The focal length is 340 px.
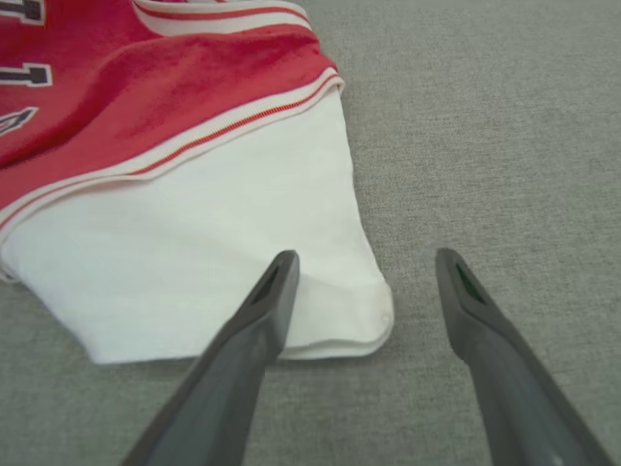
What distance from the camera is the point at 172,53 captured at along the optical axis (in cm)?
16.8

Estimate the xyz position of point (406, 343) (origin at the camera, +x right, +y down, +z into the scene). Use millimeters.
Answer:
(30, 35, 103)

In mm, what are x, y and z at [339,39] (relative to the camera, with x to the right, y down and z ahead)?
(18, -115, 200)

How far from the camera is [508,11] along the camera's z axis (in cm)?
20.4

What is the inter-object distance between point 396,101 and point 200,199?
100 millimetres

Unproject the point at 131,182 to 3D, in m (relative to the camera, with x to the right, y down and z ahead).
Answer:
(-0.072, -0.020, 0.146)

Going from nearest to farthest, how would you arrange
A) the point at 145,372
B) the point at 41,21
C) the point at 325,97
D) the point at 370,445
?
the point at 370,445, the point at 145,372, the point at 325,97, the point at 41,21

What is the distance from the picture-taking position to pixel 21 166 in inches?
6.26

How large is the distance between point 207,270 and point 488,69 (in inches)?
6.59

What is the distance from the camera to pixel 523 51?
0.173 meters

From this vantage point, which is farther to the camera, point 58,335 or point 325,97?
point 325,97

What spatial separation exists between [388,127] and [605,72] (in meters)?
0.122

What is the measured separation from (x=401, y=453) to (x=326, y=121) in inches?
4.88

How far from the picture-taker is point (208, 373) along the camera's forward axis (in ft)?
0.221

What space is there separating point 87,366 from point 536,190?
0.560 feet

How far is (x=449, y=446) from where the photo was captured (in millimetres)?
89

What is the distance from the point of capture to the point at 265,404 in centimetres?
10.3

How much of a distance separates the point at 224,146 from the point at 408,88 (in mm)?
93

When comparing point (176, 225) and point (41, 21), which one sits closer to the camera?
point (176, 225)

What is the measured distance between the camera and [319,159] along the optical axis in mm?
138

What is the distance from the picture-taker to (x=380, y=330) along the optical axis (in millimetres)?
103

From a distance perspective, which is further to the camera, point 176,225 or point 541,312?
point 176,225

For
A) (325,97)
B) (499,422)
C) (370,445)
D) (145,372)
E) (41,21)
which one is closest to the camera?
(499,422)
